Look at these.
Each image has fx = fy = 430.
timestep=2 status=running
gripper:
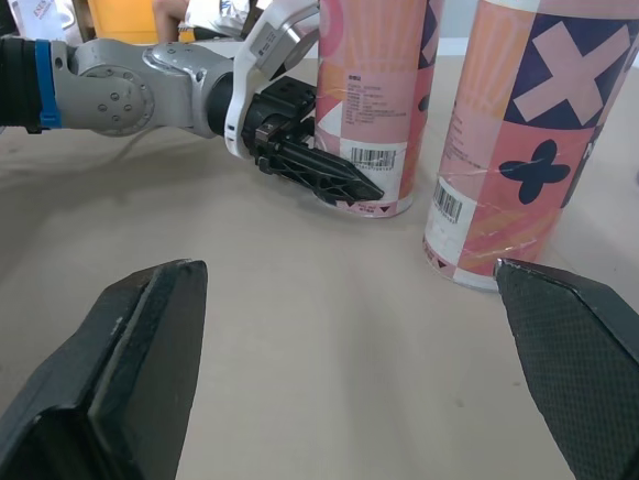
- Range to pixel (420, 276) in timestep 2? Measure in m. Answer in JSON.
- {"estimate_m": 0.240}
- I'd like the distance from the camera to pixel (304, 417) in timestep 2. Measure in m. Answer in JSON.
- {"estimate_m": 0.172}
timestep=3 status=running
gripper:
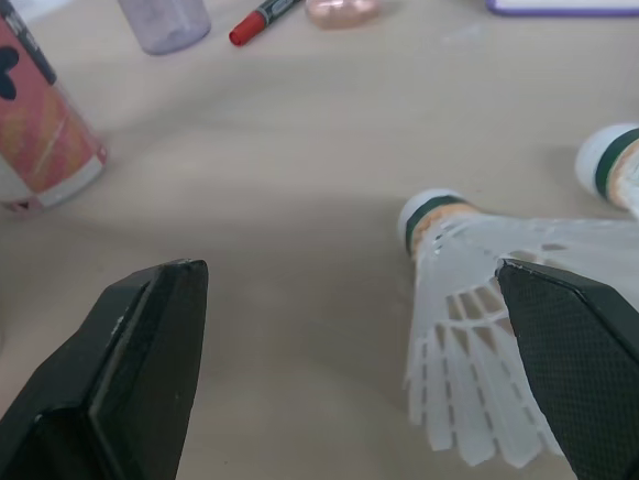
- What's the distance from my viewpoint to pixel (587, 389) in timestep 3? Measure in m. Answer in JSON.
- {"estimate_m": 0.070}
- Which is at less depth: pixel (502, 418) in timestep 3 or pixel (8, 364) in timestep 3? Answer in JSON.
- {"estimate": "pixel (502, 418) in timestep 3"}
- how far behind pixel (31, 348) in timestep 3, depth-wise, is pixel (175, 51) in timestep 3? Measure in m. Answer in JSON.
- {"estimate_m": 0.201}
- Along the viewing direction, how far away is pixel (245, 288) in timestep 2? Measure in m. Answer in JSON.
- {"estimate_m": 0.226}
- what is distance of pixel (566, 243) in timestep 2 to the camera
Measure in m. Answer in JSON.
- {"estimate_m": 0.269}
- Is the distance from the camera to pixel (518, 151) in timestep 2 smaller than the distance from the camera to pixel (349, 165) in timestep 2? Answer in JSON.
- {"estimate": true}
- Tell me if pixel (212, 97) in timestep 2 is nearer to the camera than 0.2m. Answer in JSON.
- {"estimate": false}
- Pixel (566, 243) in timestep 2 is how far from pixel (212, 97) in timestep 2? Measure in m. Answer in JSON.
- {"estimate_m": 0.254}
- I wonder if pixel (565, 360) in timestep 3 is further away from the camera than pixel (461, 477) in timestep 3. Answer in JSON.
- {"estimate": false}
